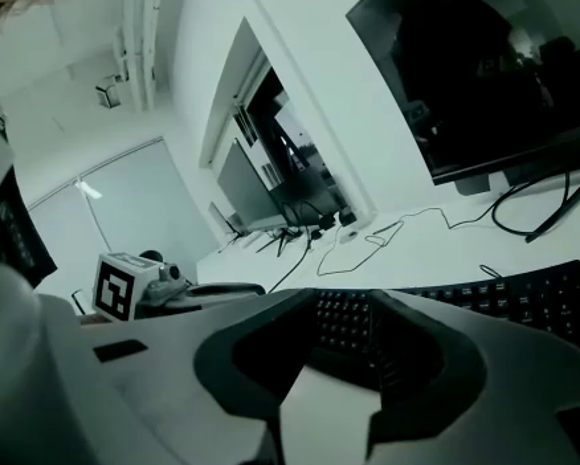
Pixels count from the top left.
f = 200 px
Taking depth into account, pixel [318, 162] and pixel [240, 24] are 876 millimeters apart.
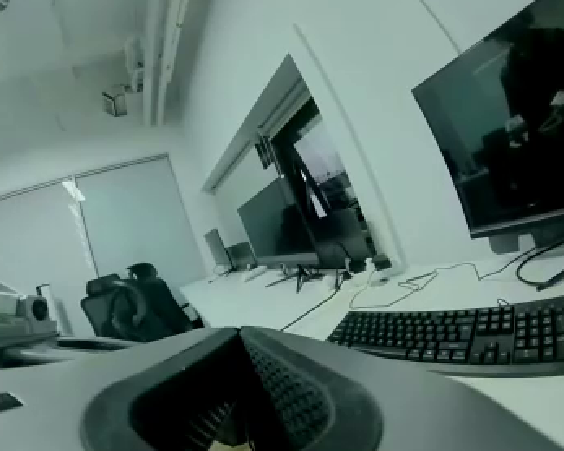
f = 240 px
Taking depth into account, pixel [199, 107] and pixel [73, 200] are 1858 millimeters apart.
